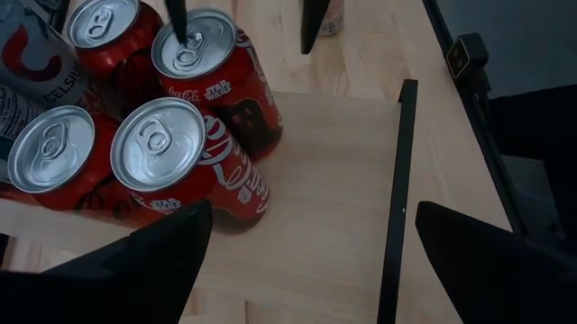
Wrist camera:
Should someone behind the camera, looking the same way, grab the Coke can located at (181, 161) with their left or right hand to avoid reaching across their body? left
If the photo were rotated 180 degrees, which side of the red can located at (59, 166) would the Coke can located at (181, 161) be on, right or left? left
